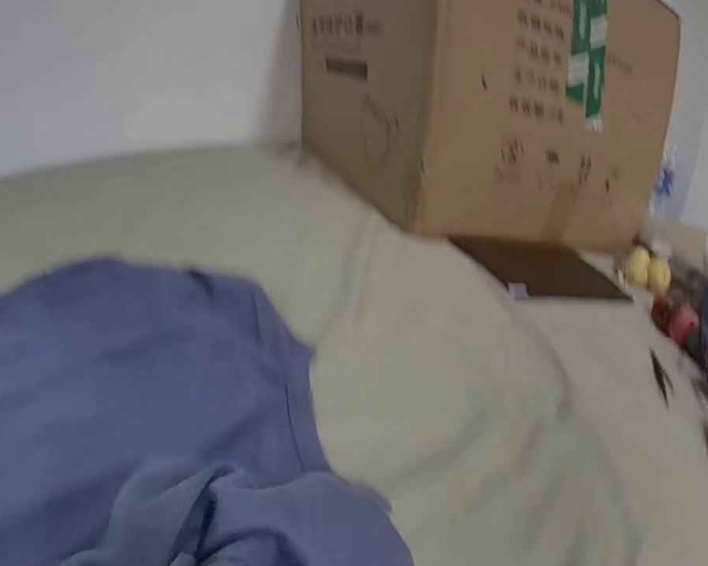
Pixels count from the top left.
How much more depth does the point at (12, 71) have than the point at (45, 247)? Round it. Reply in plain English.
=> The gap is 0.27 m.
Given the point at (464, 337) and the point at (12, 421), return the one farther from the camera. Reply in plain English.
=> The point at (464, 337) is deeper.
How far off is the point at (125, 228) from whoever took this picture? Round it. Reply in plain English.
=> The camera is 0.56 m from the point at (125, 228).
